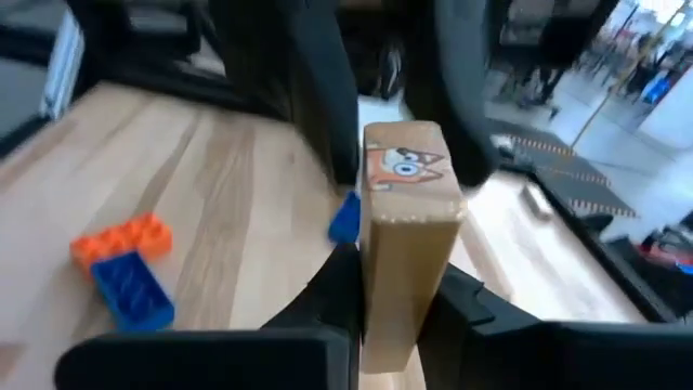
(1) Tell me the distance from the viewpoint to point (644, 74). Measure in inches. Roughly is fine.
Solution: 173 in
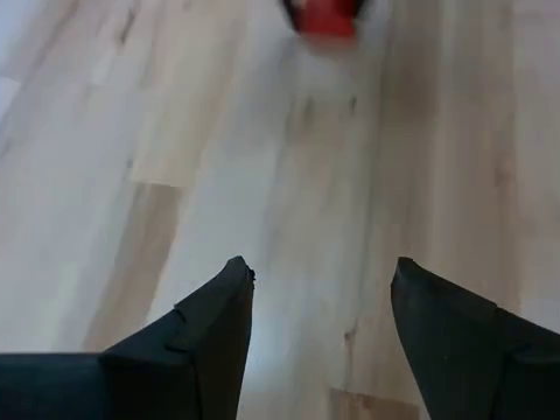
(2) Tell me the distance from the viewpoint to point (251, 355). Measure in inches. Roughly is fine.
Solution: 7 in
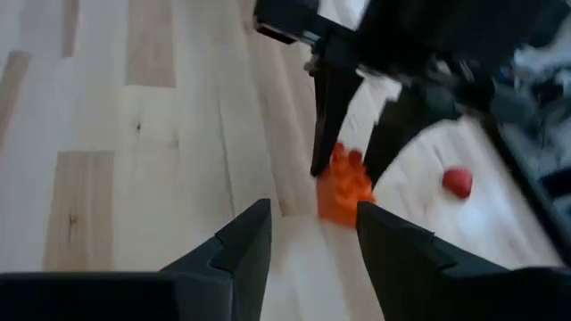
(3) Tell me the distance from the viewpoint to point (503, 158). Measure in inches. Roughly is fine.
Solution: 18 in
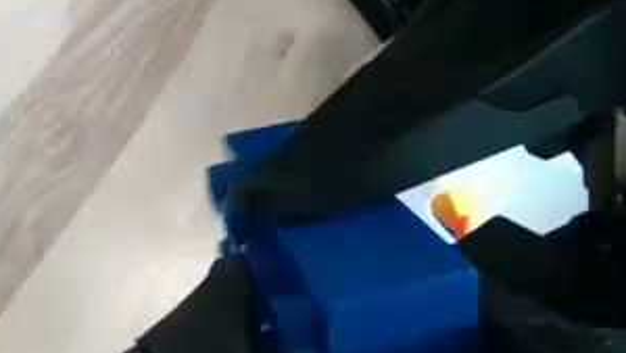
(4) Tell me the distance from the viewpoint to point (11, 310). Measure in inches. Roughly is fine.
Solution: 9 in
